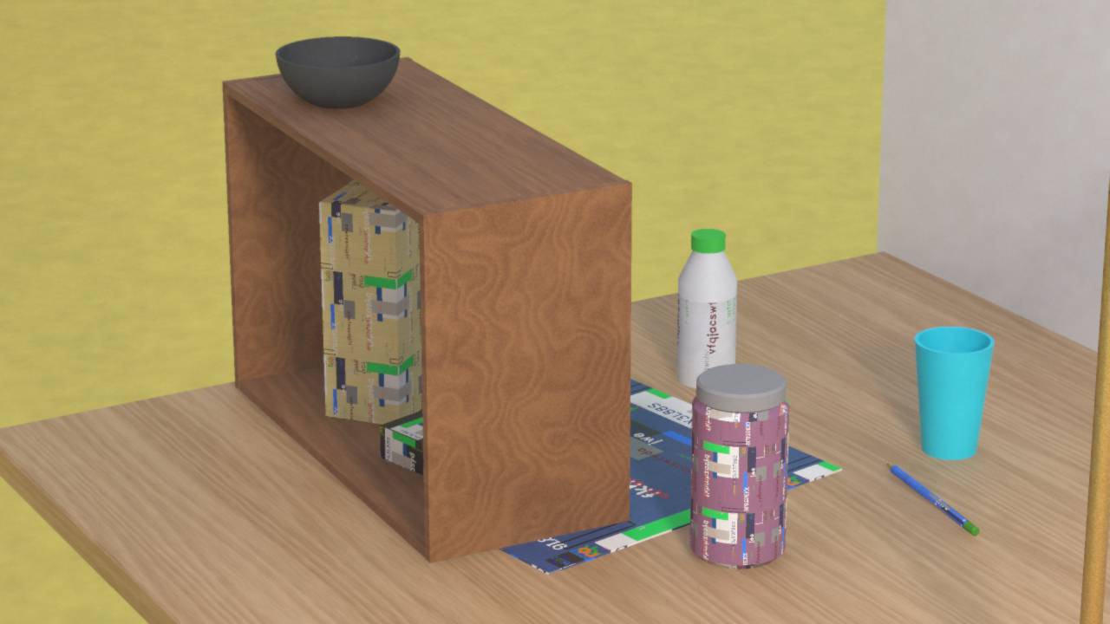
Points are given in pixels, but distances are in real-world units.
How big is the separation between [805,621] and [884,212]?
850 millimetres

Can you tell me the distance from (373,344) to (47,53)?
3946 mm

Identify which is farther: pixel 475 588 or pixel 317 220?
pixel 317 220

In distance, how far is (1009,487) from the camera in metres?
2.341

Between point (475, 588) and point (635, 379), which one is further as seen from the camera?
point (635, 379)

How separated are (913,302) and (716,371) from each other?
1.993 ft

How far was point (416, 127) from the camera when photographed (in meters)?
2.321

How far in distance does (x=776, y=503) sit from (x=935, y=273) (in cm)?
69.7

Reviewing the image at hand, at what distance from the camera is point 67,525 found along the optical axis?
7.542 ft

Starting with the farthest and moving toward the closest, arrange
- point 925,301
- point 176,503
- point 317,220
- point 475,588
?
point 925,301 > point 317,220 > point 176,503 > point 475,588

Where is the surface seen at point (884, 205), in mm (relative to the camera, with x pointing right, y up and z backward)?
(327, 106, -2881)

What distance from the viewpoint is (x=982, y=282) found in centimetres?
276.1

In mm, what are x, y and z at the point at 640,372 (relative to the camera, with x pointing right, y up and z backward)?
(76, -54, -2584)

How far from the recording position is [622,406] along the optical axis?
2.240m

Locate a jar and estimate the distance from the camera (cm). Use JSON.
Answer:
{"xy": [739, 466], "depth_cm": 216.1}

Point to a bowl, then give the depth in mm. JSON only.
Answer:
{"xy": [338, 69], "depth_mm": 2332}

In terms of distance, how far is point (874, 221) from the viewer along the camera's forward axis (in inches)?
201.52

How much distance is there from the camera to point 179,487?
234.4cm

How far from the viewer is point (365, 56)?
7.948 ft
